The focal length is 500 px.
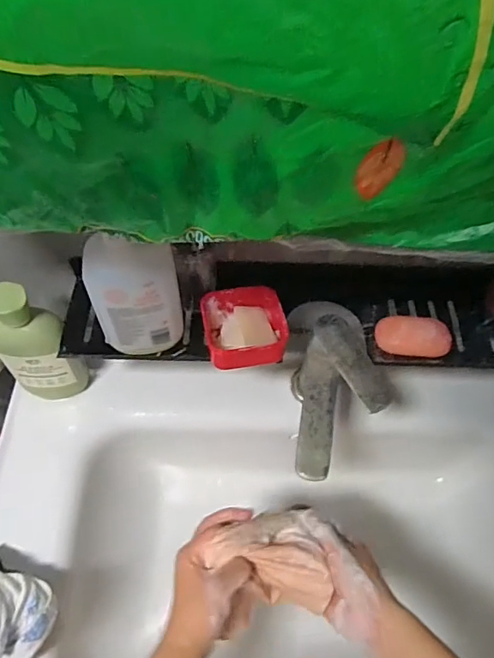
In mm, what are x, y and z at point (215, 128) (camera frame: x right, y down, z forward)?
(-14, -92, 229)

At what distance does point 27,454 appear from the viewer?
664 millimetres

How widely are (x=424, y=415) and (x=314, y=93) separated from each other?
623mm

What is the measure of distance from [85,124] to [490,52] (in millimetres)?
167

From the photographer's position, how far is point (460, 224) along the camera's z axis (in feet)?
1.068

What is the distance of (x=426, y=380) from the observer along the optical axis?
743mm

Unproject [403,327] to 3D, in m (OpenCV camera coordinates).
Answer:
(0.172, -0.001, 0.547)

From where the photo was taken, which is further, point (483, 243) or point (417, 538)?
point (417, 538)

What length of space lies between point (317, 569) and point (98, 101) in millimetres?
422

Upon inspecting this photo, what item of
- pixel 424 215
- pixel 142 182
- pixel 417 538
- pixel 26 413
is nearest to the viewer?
pixel 142 182

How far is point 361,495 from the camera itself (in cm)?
77.9

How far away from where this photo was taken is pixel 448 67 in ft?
0.639

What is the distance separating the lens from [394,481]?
766mm

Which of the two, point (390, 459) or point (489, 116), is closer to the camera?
point (489, 116)

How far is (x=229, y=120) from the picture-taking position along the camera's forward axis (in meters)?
0.223

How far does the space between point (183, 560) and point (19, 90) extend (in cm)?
41.2

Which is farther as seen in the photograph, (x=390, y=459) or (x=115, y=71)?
(x=390, y=459)

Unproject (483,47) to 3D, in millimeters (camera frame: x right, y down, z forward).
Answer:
(90, -108, 189)

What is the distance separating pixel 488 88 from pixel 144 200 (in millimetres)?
173

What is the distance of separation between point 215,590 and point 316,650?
0.293 m

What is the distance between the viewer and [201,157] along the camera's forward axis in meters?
0.247

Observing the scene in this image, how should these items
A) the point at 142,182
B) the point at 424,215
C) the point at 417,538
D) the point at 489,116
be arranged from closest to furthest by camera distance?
the point at 489,116 < the point at 142,182 < the point at 424,215 < the point at 417,538

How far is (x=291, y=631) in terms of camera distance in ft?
2.102
